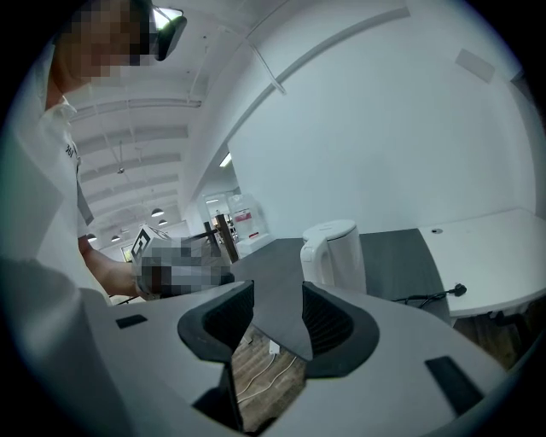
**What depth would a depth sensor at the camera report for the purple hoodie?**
This photo doesn't show any purple hoodie.

**Locate a kettle with one point.**
(333,255)

**How far away from the viewer does pixel (182,187) sit?**
It's 160.4 in away.

